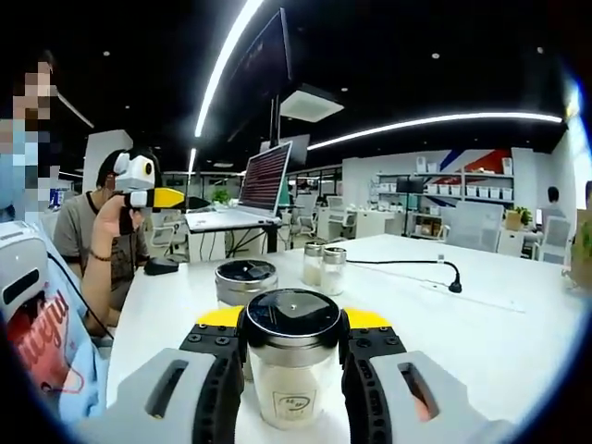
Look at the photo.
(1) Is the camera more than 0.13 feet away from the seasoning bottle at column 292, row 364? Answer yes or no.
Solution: Yes
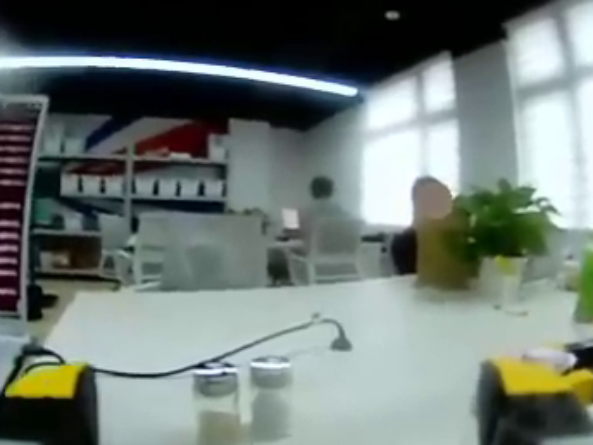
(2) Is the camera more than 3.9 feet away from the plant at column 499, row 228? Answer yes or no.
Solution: No
